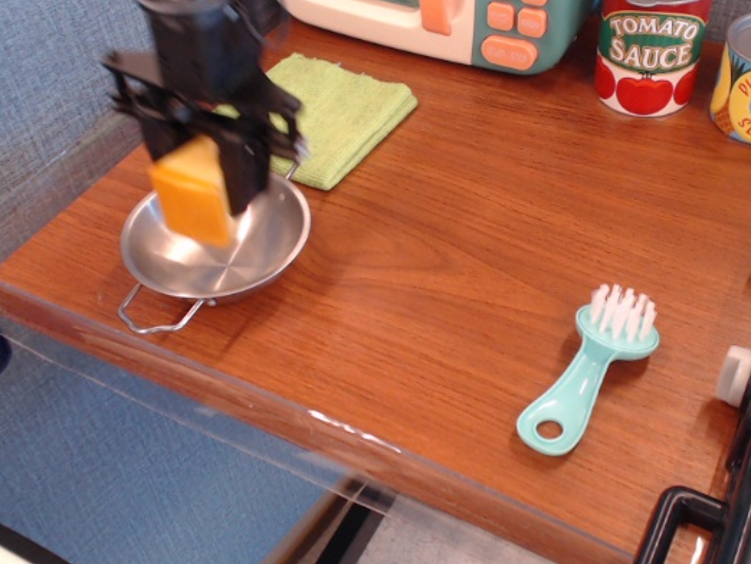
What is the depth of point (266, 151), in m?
0.408
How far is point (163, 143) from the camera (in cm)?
41.7
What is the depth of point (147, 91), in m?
0.414
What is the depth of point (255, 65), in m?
0.415
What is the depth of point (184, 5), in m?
0.361
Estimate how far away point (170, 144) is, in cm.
42.3
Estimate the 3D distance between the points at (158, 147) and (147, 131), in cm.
0.9
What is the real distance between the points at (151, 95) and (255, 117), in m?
0.054
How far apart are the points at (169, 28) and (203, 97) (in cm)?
3.3
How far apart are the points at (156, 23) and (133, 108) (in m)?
0.062
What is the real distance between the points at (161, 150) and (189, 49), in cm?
6.3
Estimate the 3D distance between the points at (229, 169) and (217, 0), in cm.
8.0
